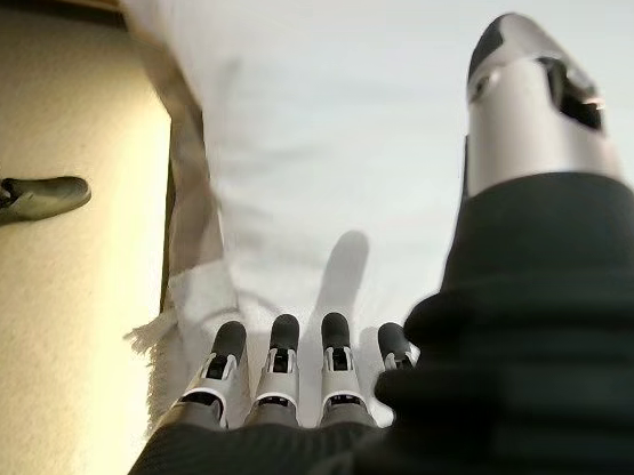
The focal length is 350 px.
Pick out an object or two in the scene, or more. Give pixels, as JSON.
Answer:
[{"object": "white cloth", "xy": [335, 131]}]

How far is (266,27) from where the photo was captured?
0.276 metres

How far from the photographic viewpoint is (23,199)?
500 millimetres

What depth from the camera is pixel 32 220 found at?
501 mm

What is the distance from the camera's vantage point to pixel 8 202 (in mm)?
499

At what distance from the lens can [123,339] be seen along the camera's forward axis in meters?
0.454

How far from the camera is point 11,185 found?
50.5cm

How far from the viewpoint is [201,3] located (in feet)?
0.954

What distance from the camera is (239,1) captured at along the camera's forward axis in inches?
11.25
